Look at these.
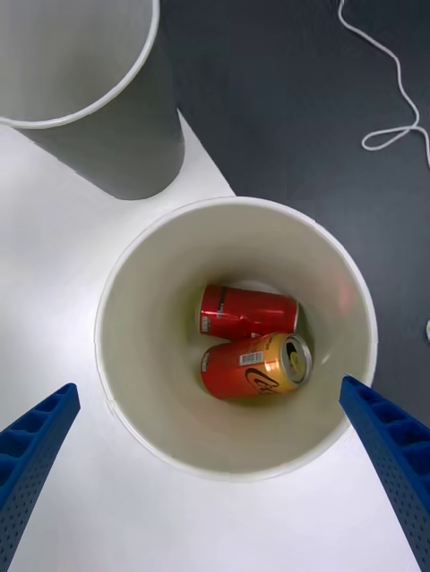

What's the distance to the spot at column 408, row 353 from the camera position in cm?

110.1

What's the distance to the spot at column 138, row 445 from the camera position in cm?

48.5

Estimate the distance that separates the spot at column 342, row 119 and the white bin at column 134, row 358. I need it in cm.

126.3

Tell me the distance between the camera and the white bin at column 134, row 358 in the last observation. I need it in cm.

31.6

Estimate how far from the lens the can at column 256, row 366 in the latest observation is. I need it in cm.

36.3

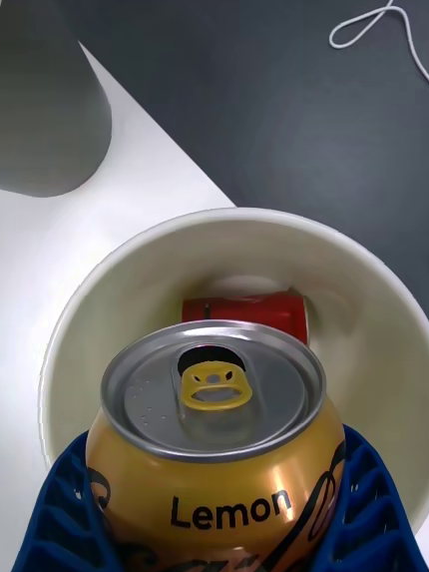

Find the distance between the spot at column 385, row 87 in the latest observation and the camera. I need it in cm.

110.0

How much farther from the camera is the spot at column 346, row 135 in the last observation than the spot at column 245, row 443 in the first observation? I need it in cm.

80.3

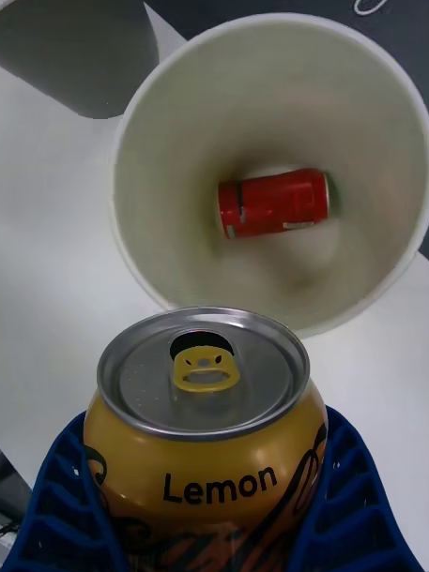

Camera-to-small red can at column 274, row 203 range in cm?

40.1

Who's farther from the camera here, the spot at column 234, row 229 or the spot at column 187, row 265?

spot at column 234, row 229

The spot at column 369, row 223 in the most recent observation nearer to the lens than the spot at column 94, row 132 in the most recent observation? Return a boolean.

True

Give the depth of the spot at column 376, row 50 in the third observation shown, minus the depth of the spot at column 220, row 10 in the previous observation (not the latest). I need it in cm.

-91.7

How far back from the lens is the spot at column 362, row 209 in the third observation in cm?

36.7

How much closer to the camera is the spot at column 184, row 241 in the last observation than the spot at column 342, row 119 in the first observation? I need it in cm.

88.2

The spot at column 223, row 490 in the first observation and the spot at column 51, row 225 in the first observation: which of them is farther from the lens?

spot at column 51, row 225 in the first observation

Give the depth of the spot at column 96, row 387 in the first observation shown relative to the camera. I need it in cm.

50.8

